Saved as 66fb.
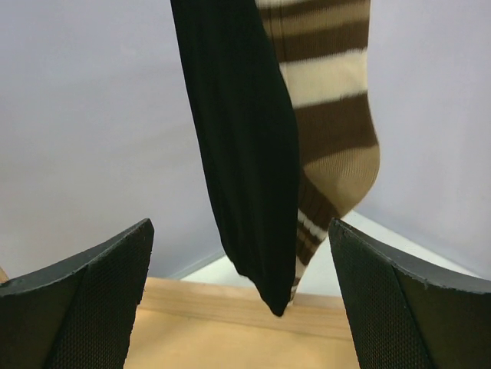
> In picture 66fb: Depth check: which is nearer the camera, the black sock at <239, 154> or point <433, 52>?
The black sock at <239, 154>.
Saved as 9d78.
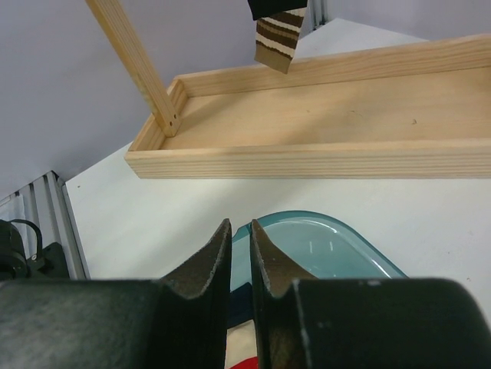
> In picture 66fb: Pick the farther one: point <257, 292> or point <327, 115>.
Point <257, 292>.
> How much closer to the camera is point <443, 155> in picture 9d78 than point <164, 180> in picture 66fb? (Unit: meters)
0.118 m.
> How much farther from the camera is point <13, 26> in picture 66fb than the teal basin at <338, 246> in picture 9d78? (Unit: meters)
0.042 m.
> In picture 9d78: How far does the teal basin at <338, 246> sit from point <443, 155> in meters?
0.182 m.
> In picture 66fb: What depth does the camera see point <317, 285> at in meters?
0.387 m.
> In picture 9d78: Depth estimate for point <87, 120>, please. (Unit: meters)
0.601 m.
